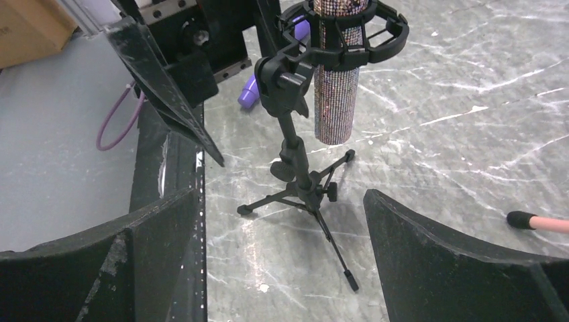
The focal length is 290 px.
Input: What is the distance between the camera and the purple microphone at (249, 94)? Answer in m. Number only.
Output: 0.489
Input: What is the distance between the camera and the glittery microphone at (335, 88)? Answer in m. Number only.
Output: 0.231
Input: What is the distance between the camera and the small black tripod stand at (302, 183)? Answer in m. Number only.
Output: 0.284
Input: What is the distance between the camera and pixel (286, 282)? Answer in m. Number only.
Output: 0.347
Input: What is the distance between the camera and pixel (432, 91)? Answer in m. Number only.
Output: 0.452
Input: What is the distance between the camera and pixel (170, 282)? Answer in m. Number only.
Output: 0.121
